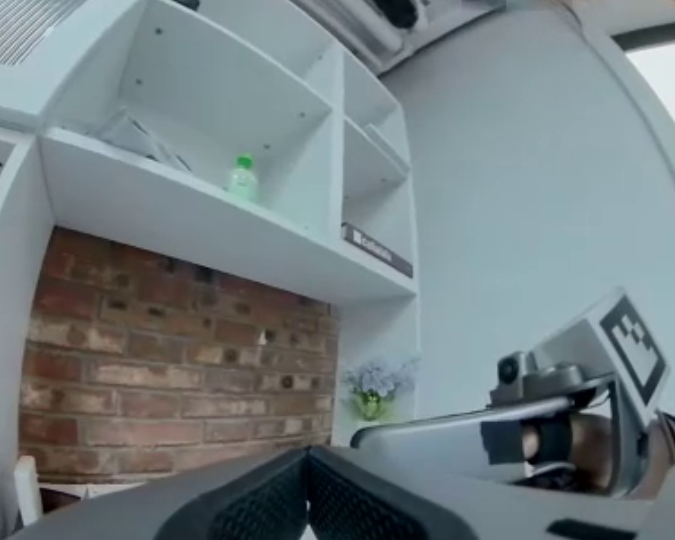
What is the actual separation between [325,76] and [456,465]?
78.6 centimetres

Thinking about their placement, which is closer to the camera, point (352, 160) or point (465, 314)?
point (352, 160)

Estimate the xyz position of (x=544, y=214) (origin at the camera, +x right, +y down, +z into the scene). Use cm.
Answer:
(65.0, -19.4, 76.6)

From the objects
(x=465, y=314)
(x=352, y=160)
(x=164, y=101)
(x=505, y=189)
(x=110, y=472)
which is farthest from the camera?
(x=505, y=189)

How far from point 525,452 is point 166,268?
612 mm

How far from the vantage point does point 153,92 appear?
0.450 metres

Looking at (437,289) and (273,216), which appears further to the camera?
(437,289)

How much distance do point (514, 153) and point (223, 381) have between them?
1.191m

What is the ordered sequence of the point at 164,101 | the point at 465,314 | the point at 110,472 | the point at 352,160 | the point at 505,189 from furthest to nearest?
1. the point at 505,189
2. the point at 465,314
3. the point at 352,160
4. the point at 164,101
5. the point at 110,472

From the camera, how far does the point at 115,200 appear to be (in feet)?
0.931

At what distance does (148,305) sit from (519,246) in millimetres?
1000

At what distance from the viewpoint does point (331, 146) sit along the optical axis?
51.2cm

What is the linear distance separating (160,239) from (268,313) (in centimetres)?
34.2

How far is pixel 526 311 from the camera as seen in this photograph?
692 millimetres

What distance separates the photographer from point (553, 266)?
692 millimetres

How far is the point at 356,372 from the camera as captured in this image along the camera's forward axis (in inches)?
21.84

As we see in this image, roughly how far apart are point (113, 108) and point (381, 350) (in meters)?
0.814

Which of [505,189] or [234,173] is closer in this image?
[234,173]

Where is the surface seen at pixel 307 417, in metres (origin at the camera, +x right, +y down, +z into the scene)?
(-0.078, 0.416, 0.687)

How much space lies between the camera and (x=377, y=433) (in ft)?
0.352

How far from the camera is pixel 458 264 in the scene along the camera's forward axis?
85.1 centimetres

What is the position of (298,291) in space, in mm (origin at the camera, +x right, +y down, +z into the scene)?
(-95, 52, 658)

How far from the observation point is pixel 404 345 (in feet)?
2.000
